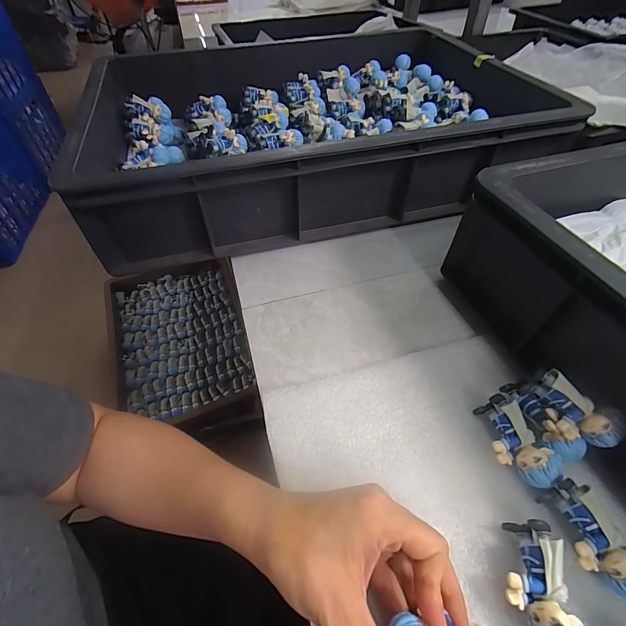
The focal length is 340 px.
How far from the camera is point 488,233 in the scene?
1.024 ft

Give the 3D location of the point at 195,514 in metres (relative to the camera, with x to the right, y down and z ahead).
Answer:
(-0.078, 0.132, 0.227)

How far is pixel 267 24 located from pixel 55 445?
40.75 inches

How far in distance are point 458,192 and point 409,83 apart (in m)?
0.294

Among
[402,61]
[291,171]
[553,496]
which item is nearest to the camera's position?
[553,496]

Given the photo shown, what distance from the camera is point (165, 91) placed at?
2.095ft

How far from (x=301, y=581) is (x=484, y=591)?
122mm

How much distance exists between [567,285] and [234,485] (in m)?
0.264

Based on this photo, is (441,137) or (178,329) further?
(178,329)

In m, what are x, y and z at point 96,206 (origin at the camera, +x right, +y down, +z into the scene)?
(-0.202, -0.100, 0.307)

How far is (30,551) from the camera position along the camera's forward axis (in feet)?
0.657

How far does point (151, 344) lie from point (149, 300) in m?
0.181

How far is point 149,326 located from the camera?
1.071 meters

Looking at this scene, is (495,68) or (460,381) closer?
(460,381)

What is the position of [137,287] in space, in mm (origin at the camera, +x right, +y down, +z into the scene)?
(-611, -91, 1163)

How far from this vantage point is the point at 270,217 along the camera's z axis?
0.386 metres

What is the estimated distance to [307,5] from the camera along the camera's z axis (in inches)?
53.54

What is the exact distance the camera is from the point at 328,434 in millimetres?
274

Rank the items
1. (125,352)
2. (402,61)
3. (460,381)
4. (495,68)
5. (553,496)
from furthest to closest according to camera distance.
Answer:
1. (125,352)
2. (402,61)
3. (495,68)
4. (460,381)
5. (553,496)

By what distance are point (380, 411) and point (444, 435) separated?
0.052 meters

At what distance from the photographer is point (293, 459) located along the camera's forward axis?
0.264 meters

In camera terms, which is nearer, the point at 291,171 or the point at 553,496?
the point at 553,496

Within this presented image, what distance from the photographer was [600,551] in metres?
0.216
